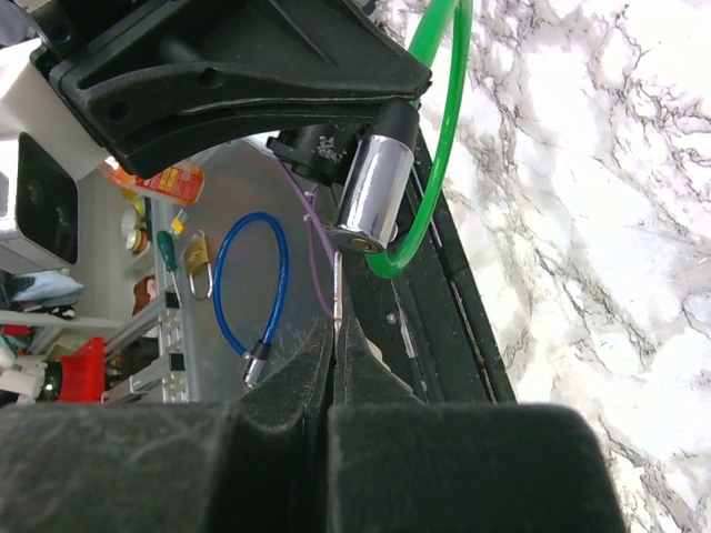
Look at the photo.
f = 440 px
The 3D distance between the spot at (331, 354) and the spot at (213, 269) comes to 66.1 centimetres.
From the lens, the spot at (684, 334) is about 32.0 centimetres away.
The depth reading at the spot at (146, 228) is 229.0 centimetres.
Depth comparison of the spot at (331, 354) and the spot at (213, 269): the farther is the spot at (213, 269).
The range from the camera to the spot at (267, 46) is 16.3 centimetres.
